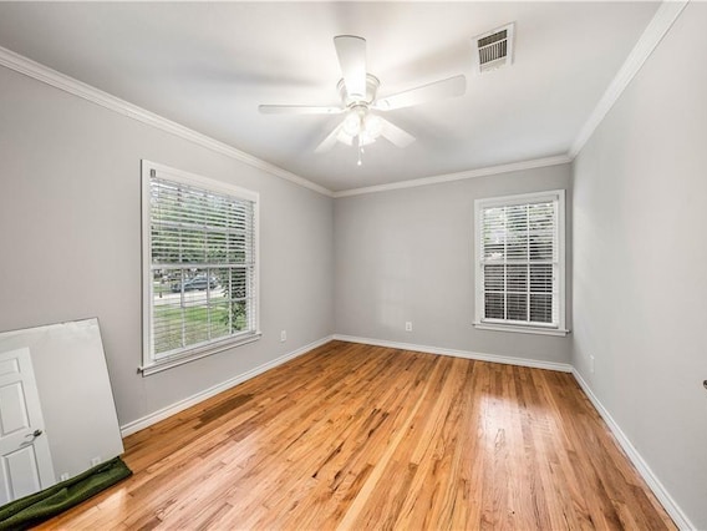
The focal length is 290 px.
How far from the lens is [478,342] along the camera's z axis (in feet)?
13.2

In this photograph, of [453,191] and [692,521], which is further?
[453,191]

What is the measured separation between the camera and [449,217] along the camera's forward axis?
4.16 meters

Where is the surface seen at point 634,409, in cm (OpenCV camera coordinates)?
(182, 94, 200)

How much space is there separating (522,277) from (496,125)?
199cm

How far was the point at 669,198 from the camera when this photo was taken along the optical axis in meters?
1.61

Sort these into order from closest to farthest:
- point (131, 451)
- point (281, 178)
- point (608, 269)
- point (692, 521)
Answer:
point (692, 521) < point (131, 451) < point (608, 269) < point (281, 178)

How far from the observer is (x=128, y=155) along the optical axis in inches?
86.2

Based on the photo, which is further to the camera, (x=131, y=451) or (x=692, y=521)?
(x=131, y=451)

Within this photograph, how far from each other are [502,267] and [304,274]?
270 cm

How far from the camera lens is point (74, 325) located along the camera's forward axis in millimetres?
1867

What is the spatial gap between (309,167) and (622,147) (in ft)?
9.68

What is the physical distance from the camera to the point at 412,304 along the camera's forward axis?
442 centimetres

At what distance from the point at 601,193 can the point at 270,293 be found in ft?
11.2

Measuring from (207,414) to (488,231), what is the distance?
3859 mm

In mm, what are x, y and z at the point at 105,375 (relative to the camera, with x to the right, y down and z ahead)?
(-1773, 784, 1941)

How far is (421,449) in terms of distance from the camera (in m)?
2.07

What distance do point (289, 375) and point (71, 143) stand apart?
2857mm

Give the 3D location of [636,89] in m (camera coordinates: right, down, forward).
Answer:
(1.77, -1.11, 1.93)

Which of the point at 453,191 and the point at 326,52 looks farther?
the point at 453,191

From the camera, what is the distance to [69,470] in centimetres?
163

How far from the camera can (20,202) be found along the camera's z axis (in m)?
1.66

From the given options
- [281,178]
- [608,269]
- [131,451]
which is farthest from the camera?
[281,178]
